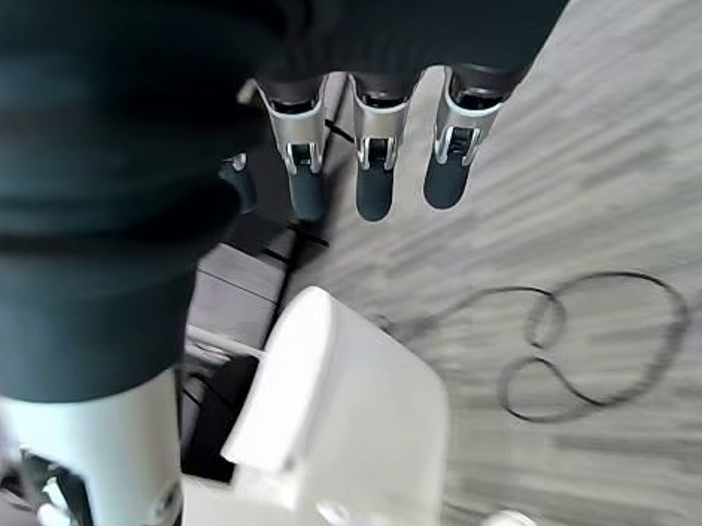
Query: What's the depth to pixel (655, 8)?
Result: ~41.1 in.
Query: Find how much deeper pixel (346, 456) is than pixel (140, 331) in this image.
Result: ~31.7 in.
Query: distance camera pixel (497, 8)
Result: ~3.1 in.
